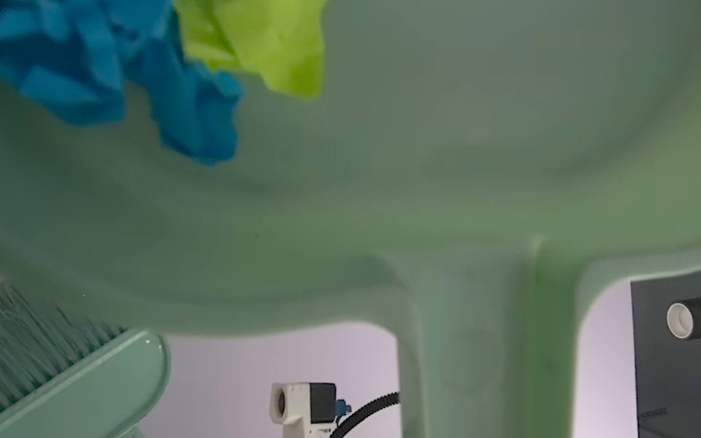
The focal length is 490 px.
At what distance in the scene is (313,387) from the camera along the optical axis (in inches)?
15.73

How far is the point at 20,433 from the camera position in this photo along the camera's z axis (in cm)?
31.6

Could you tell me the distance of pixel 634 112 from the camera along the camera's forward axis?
101 mm

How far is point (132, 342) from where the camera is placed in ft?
1.177

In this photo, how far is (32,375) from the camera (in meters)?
0.327

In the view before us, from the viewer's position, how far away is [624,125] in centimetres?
10.1
